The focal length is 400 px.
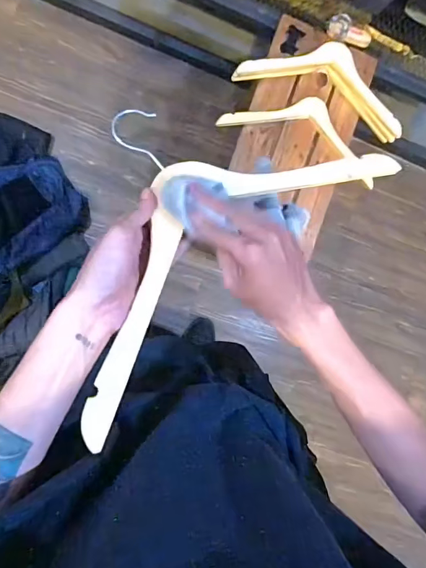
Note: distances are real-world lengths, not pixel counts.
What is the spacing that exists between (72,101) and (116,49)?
248 millimetres

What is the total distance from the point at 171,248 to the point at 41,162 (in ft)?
3.730

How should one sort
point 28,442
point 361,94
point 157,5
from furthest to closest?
1. point 157,5
2. point 361,94
3. point 28,442

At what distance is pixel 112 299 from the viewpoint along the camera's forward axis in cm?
35.5

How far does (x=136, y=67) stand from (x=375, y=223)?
108.0 cm

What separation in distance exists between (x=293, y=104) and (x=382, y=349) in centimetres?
101.5

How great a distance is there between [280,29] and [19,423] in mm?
1062

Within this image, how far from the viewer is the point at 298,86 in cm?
101.3

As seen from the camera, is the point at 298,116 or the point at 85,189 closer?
the point at 298,116

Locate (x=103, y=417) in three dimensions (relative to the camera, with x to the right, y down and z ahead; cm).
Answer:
(-9.5, 11.6, 35.1)

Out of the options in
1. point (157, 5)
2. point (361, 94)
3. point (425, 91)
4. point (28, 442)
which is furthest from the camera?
point (157, 5)

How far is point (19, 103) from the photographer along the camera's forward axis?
1443 millimetres

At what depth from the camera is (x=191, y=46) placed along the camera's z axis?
1478mm

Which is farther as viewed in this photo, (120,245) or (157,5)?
(157,5)

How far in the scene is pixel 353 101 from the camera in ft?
3.355

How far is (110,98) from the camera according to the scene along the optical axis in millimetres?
1532

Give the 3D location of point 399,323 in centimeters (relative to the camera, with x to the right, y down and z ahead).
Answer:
(73.9, 15.6, 160.4)

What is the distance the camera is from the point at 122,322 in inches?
14.55

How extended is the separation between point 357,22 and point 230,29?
1.689ft

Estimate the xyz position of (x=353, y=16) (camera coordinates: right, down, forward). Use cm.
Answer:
(36.3, -69.0, 104.0)

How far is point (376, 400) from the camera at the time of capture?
381mm

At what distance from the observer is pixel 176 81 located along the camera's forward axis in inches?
59.61

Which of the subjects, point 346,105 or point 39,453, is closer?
point 39,453
